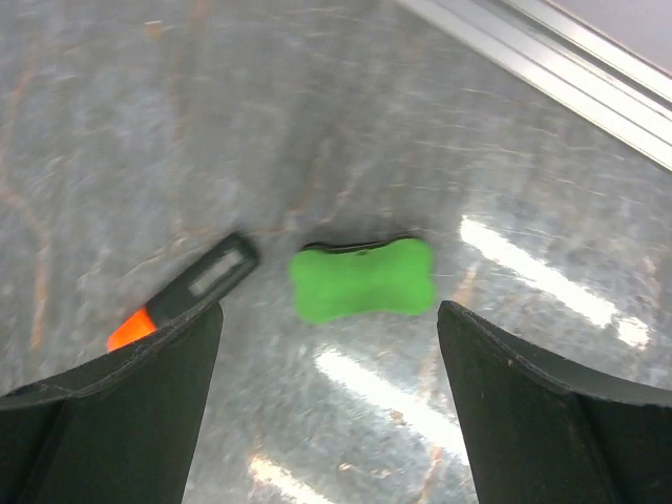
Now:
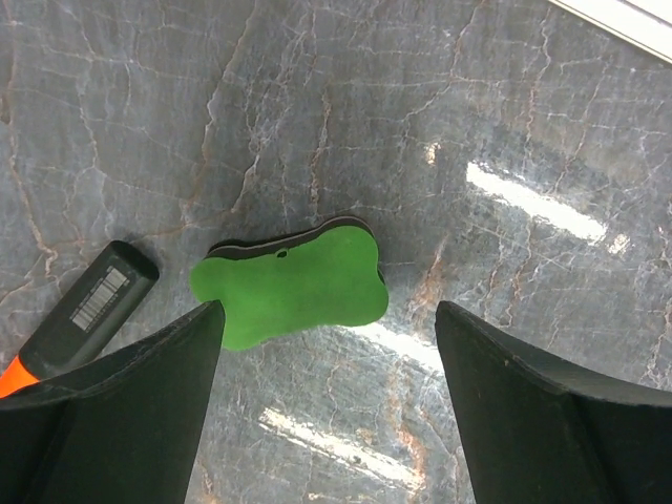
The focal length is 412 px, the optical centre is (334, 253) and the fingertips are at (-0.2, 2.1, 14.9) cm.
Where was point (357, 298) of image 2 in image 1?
[410, 294]
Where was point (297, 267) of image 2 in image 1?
[370, 264]
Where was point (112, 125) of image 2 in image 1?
[252, 150]
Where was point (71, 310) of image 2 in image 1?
[191, 279]
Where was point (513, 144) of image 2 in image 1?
[534, 198]
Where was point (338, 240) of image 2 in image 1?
[404, 248]
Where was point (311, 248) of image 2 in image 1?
[384, 251]
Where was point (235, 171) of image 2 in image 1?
[332, 193]
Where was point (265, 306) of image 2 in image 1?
[340, 290]
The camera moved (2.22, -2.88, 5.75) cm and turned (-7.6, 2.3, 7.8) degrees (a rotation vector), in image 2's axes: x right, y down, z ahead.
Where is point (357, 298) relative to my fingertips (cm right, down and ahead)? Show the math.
Same point in image 1: (410, 294)
Lens distortion: small
With the camera's turn undone = (410, 294) rotated by (7.6, -2.3, -7.8) degrees = (394, 230)
Shift in y = 230 - 298 = -68 px
Pixels from centre = 230 - 253 = -23 px
Depth = (focal length * move down - pixels from centre * move ahead) / shift = (412 * (-2.88) - (-23) * 5.75) / (-68) = (-1186.56 - (-132.25)) / (-68) = -1054.31 / (-68) = 15.5 cm
Right of the camera = (x - centre x) * depth / focal length = (357 - 334) * 15.5 / 412 = 0.9 cm
Down from the camera = (y - centre y) * depth / focal length = (298 - 253) * 15.5 / 412 = 1.7 cm
From the fingertips = (right, down, depth) - fingertips = (0.9, 1.7, 15.5) - (-0.2, 2.1, 14.9) = (1.1, -0.4, 0.6) cm
Between the fingers? maybe
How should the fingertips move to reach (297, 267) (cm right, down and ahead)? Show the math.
Same point in image 1: (370, 264)
Lens distortion: small
With the camera's turn undone = (370, 264) rotated by (7.6, -2.3, -7.8) degrees = (351, 205)
Shift in y = 205 - 267 = -62 px
Pixels from centre = 205 - 253 = -48 px
Depth = (focal length * move down - pixels from centre * move ahead) / shift = (412 * (-2.88) - (-48) * 5.75) / (-62) = (-1186.56 - (-276)) / (-62) = -910.56 / (-62) = 14.7 cm
Right of the camera = (x - centre x) * depth / focal length = (297 - 334) * 14.7 / 412 = -1.3 cm
Down from the camera = (y - centre y) * depth / focal length = (267 - 253) * 14.7 / 412 = 0.5 cm
From the fingertips = (right, down, depth) - fingertips = (-1.3, 0.5, 14.7) - (-0.2, 2.1, 14.9) = (-1.1, -1.6, -0.2) cm
Between the fingers? maybe
